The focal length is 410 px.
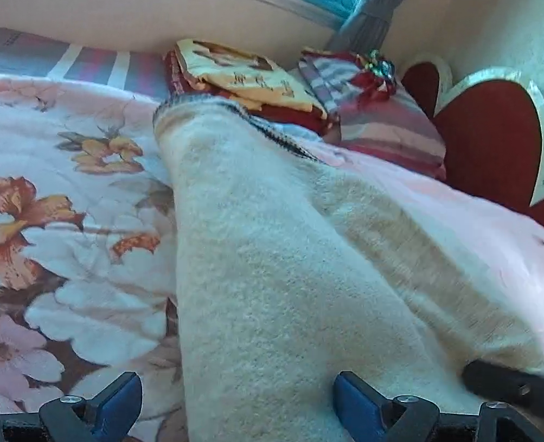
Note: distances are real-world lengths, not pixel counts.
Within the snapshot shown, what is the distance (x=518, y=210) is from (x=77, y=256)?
4.865 ft

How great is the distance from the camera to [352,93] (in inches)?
54.02

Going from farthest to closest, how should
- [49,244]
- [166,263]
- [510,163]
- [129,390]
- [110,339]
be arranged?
[510,163] > [166,263] > [49,244] > [110,339] > [129,390]

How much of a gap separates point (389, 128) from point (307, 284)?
4.181ft

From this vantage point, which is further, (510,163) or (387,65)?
(387,65)

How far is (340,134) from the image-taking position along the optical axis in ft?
4.432

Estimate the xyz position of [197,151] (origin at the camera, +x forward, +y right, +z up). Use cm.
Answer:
(21.9, -4.0, 3.9)

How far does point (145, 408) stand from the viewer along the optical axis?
0.496 ft

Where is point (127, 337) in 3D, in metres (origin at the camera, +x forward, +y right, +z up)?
(0.177, -0.068, -0.053)

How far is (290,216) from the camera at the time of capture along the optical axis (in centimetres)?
19.0

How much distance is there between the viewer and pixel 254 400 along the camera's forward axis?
0.118 metres

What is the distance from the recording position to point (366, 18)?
1724mm

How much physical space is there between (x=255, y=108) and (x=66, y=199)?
1.057 metres

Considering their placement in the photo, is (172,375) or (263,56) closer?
(172,375)

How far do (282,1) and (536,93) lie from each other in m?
1.148

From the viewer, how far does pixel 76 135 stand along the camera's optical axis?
0.962 feet

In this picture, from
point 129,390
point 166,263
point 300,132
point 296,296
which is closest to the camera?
point 129,390

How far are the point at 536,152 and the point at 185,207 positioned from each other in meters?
1.484

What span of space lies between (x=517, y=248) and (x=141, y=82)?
1.204 metres

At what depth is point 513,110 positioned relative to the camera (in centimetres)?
135.5

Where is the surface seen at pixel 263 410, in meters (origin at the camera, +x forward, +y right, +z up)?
(0.116, -0.002, -0.058)

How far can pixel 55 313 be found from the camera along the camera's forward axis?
16.9cm

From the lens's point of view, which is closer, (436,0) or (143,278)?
(143,278)
